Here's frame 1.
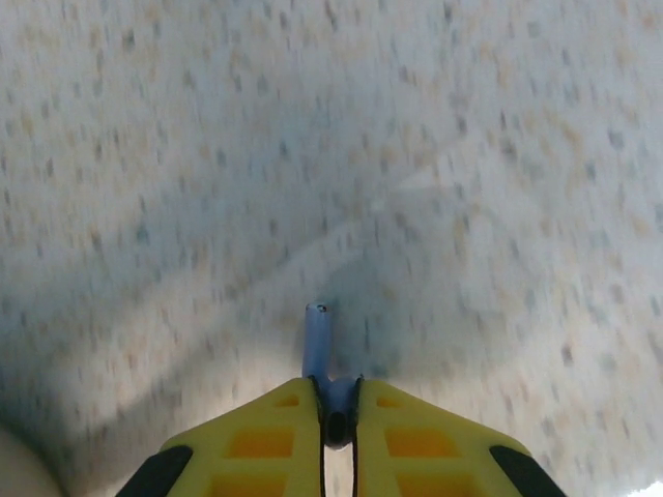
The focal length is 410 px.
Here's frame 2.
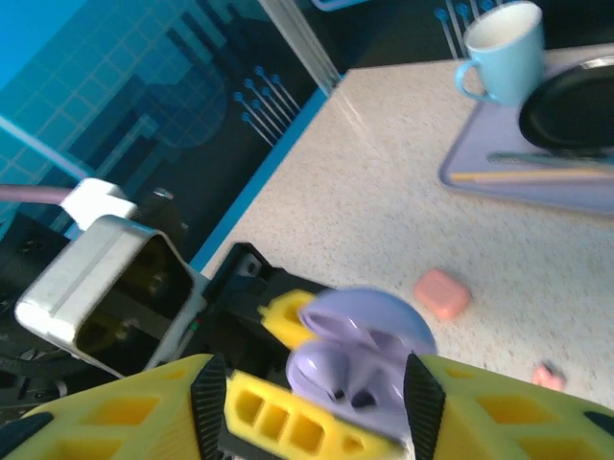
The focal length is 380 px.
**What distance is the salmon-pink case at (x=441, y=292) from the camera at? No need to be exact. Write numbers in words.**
Sixteen inches.

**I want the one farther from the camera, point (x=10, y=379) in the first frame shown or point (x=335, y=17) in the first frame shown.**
Point (x=10, y=379) in the first frame shown.

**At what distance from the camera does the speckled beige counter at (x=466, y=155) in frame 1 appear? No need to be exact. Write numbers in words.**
Four inches.

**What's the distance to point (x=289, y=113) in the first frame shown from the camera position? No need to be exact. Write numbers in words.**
Four inches.

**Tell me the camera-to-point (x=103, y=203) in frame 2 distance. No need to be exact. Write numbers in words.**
Five inches.

